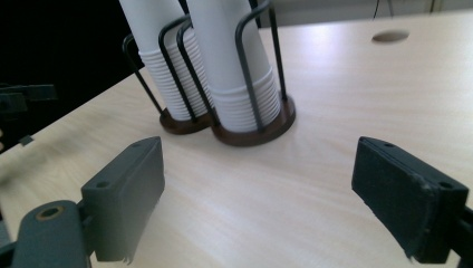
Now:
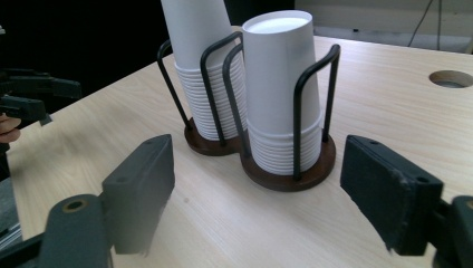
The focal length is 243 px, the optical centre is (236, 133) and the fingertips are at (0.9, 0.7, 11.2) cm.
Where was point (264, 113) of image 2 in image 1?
[218, 71]
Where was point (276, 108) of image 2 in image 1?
[226, 64]
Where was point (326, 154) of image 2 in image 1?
[286, 111]
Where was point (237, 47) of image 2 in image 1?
[187, 23]
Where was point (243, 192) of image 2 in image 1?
[216, 154]
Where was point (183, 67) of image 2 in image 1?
[145, 51]
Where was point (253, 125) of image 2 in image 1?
[213, 87]
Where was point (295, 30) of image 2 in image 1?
out of view
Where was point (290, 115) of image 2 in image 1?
[239, 66]
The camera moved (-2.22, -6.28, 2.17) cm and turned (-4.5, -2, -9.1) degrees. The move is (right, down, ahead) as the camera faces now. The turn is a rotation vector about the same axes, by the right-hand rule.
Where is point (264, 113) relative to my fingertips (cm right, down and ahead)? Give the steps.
Match in image 1: (218, 71)
Lens distortion: small
With the camera's turn undone = (218, 71) rotated by (4.5, 2, 9.1) degrees = (238, 49)
Parallax in y = 49 - 113 = -64 px
Pixels from centre = 49 - 133 = -84 px
Depth = (focal length * move down - pixels from centre * move ahead) / parallax = (243 * (-6.28) - (-84) * 2.17) / (-64) = (-1526.04 - (-182.28)) / (-64) = -1343.76 / (-64) = 21.0 cm
Right of the camera = (x - centre x) * depth / focal length = (264 - 236) * 21.0 / 243 = 2.4 cm
Down from the camera = (y - centre y) * depth / focal length = (113 - 133) * 21.0 / 243 = -1.7 cm
From the fingertips = (right, down, depth) - fingertips = (2.4, -1.7, 21.0) - (0.9, 0.7, 11.2) = (1.5, -2.4, 9.8) cm
Between the fingers? no
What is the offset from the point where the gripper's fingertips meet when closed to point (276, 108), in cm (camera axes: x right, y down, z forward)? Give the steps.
Match in image 1: (226, 64)
Lens distortion: small
With the camera's turn undone = (226, 64) rotated by (4.5, 2, 9.1) degrees = (247, 43)
Parallax in y = 43 - 108 = -65 px
Pixels from centre = 43 - 133 = -90 px
Depth = (focal length * move down - pixels from centre * move ahead) / parallax = (243 * (-6.28) - (-90) * 2.17) / (-65) = (-1526.04 - (-195.3)) / (-65) = -1330.74 / (-65) = 20.5 cm
Right of the camera = (x - centre x) * depth / focal length = (276 - 236) * 20.5 / 243 = 3.4 cm
Down from the camera = (y - centre y) * depth / focal length = (108 - 133) * 20.5 / 243 = -2.1 cm
From the fingertips = (right, down, depth) - fingertips = (3.4, -2.1, 20.5) - (0.9, 0.7, 11.2) = (2.5, -2.8, 9.3) cm
Between the fingers? no
